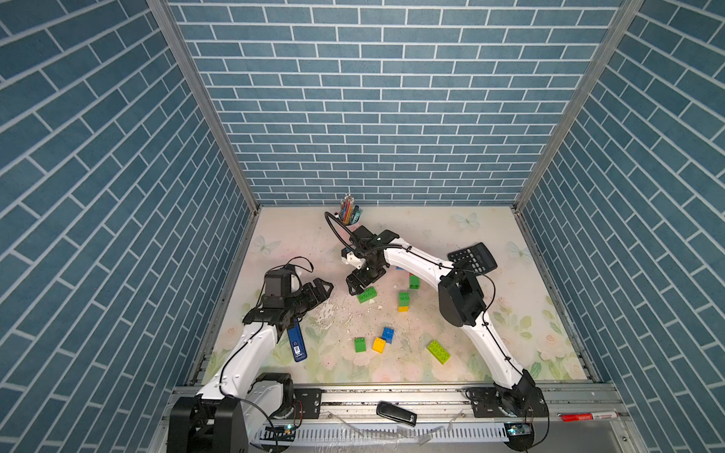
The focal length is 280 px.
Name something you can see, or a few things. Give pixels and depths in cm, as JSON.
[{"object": "small blue lego", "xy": [388, 333], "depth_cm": 83.8}, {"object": "long lime lego brick", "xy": [436, 348], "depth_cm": 83.6}, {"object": "small green lego", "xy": [360, 342], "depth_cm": 83.8}, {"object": "yellow lego", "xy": [378, 345], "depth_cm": 83.7}, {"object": "black remote on rail", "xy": [388, 410], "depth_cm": 71.3}]
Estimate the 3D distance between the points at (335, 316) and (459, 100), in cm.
81.5
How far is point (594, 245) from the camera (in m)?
0.85
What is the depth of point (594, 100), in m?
0.85
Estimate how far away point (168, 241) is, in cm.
75.2
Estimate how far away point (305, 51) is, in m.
0.80
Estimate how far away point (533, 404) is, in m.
0.75
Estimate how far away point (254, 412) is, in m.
0.52
